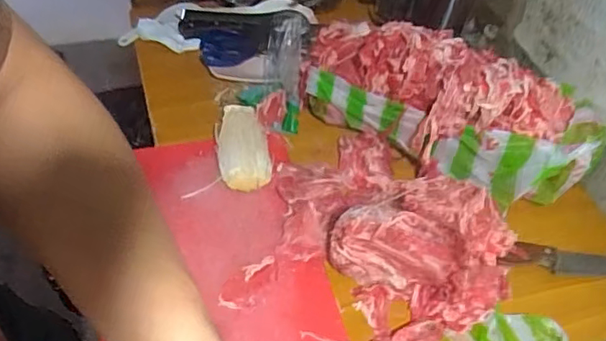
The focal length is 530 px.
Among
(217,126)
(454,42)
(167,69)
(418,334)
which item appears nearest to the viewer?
(418,334)

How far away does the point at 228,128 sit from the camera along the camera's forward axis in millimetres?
773

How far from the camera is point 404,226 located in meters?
0.618

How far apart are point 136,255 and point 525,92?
0.567 m

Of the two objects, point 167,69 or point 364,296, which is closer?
point 364,296

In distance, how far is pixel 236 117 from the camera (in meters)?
0.783

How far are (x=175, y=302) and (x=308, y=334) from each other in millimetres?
358

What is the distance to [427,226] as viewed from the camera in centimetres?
62.7

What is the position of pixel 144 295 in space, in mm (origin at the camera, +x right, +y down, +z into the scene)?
(-84, 66, 275)

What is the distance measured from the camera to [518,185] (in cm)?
72.0

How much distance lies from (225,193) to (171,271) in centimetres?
44.6

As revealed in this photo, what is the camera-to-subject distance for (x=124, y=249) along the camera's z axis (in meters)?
0.288

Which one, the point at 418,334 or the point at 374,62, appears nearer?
the point at 418,334

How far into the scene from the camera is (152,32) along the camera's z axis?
91.6 centimetres

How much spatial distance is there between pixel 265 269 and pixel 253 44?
0.427 metres

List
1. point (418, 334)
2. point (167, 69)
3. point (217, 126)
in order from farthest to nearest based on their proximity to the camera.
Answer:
point (167, 69) → point (217, 126) → point (418, 334)

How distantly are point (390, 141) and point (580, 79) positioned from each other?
29.6 cm

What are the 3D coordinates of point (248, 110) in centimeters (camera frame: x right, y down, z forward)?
(-8.3, -9.0, 80.4)

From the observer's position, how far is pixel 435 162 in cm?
75.8

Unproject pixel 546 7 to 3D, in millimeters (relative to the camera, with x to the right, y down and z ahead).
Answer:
(381, -254, 856)

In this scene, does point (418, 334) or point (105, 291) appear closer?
point (105, 291)

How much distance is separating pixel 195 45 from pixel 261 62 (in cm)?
13.0

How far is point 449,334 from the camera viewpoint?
2.089 ft
